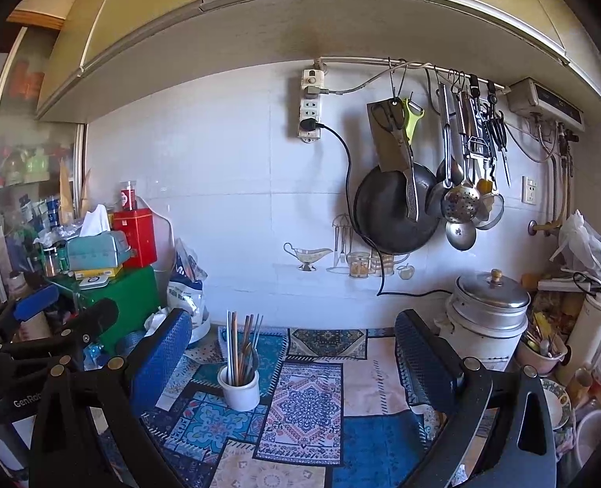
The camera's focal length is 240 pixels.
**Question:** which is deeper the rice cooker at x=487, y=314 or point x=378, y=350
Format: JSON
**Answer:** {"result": "point x=378, y=350"}

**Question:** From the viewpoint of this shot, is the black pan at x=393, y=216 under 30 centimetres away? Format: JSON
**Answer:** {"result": false}

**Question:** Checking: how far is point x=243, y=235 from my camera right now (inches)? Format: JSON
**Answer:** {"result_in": 26.9}

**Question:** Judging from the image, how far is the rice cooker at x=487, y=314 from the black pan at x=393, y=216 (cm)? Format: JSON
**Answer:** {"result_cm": 32.8}

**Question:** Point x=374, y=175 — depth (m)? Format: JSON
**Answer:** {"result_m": 0.528}

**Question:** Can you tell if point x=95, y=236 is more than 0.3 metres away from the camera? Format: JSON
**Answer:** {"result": true}

